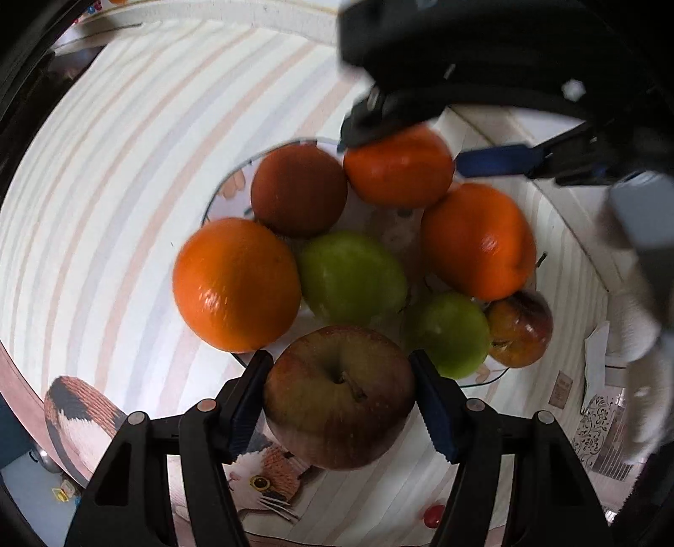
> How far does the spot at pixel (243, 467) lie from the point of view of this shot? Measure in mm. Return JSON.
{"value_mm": 159}
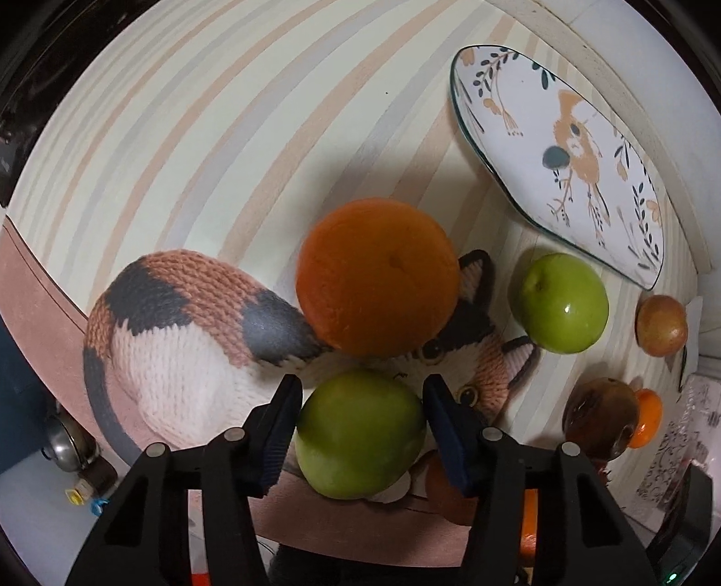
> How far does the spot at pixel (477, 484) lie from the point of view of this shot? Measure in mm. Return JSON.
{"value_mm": 57}
